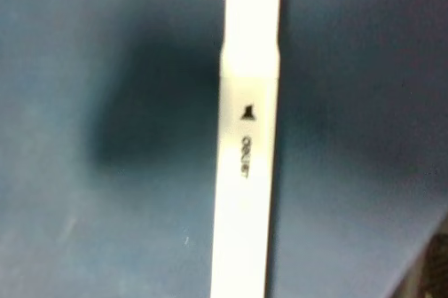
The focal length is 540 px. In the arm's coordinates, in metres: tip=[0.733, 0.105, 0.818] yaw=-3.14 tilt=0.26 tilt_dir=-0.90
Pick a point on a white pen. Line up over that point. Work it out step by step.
White pen: pixel (249, 54)
Where the gripper would land: (210, 209)
Error right in the image ≈ 0.012 m
Error up in the image ≈ 0.050 m
Image right, in the arm's axes = (cos(yaw), sin(yaw)) = (cos(-3.14), sin(-3.14)) = (-1.000, -0.002)
Image up, in the arm's axes = (-sin(yaw), cos(yaw)) = (0.002, -1.000)
Move = error right × image right + error up × image up = 0.012 × (-1.000, -0.002) + 0.050 × (0.002, -1.000) = (-0.012, -0.050) m
Target = tip + move = (0.733, 0.105) + (-0.012, -0.050) = (0.721, 0.055) m
Length of the move = √((-0.012)² + (-0.050)²) = 0.051 m
Lined up before moving (within 0.02 m)? 0.051 ≥ 0.02, so no
